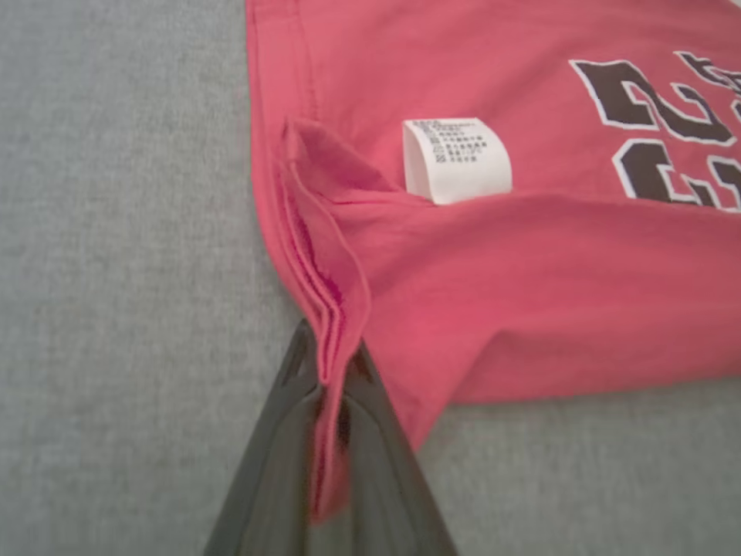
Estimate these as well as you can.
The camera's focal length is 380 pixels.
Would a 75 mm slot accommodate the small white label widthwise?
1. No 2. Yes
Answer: 2. Yes
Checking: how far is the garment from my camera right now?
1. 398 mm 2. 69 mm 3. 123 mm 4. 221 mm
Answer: 3. 123 mm
